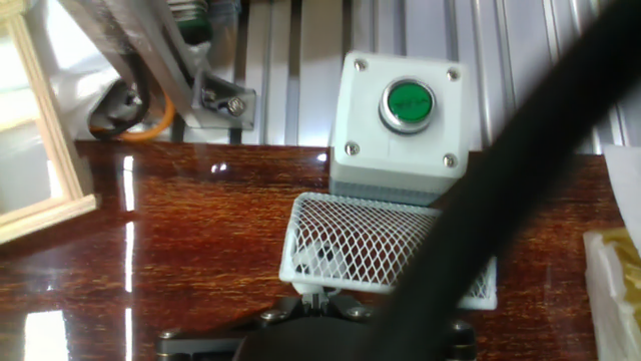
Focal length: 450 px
The width of the green button is 2 cm.
The distance from the camera to the green button is 24 cm.
